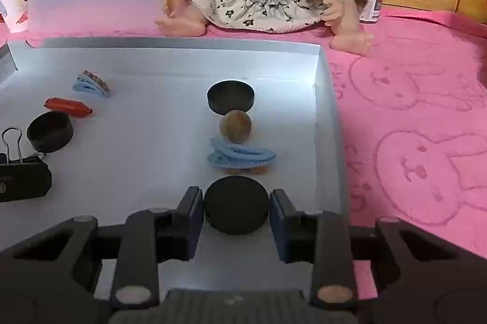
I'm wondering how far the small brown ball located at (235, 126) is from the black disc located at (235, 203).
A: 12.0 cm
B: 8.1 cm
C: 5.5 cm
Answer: C
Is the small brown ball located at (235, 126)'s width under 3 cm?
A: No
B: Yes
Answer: B
